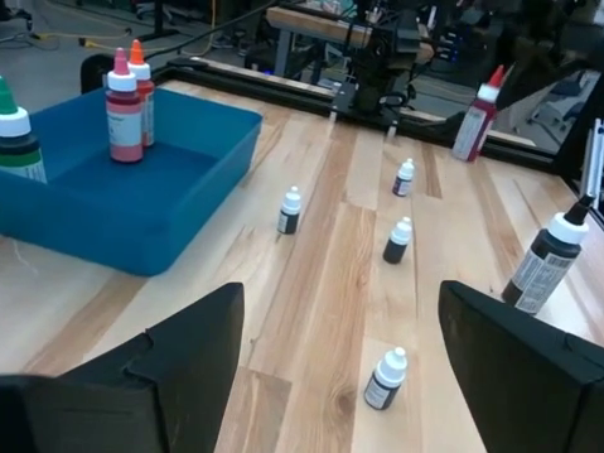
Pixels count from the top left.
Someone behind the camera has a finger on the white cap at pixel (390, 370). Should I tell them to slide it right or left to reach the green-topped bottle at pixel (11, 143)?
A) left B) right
A
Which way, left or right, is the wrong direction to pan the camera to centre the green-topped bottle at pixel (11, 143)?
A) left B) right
B
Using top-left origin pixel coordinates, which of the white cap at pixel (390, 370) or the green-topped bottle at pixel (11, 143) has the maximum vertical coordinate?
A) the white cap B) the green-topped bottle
A
